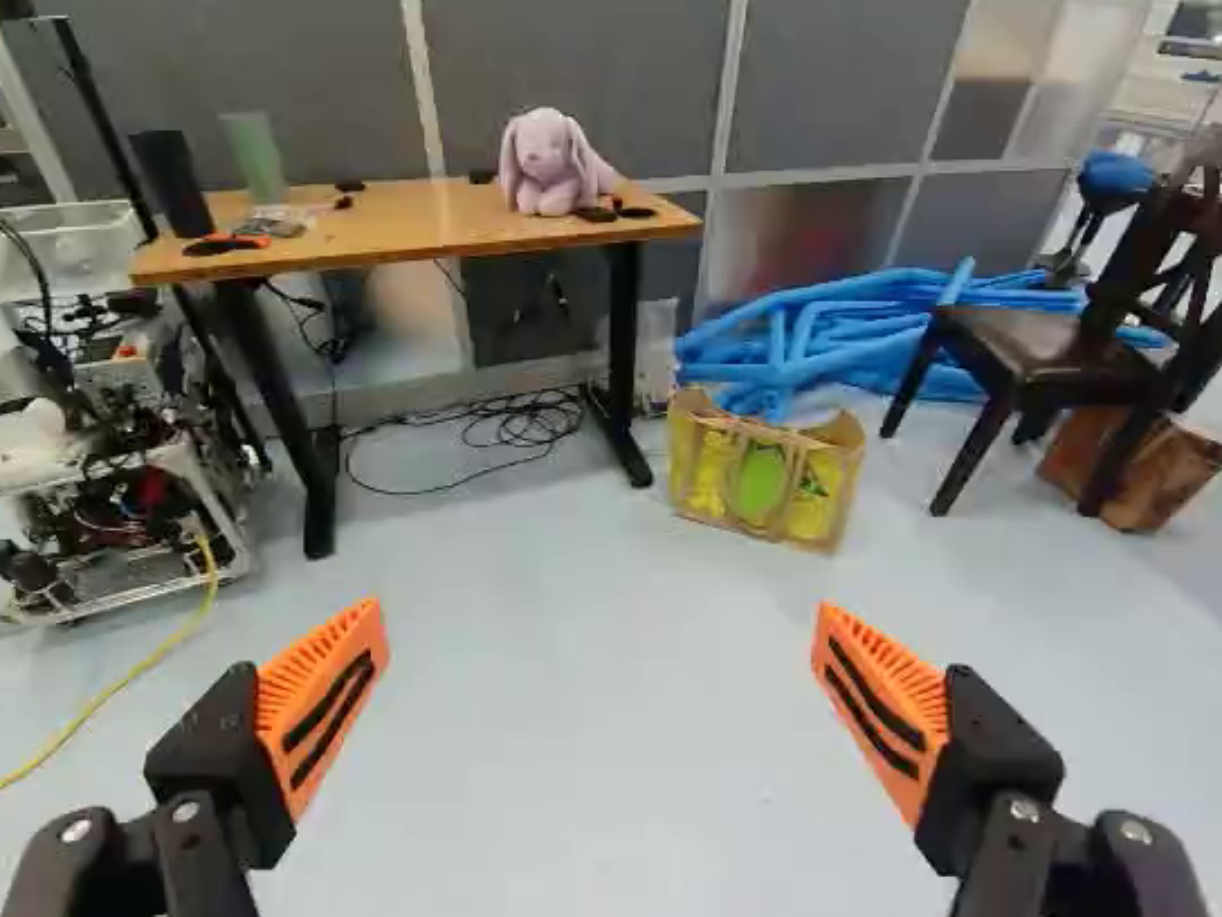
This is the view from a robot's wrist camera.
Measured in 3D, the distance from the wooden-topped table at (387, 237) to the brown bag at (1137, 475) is 1.9 m.
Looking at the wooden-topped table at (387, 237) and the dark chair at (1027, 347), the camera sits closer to the wooden-topped table.
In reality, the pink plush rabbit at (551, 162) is 0.2 m wide.
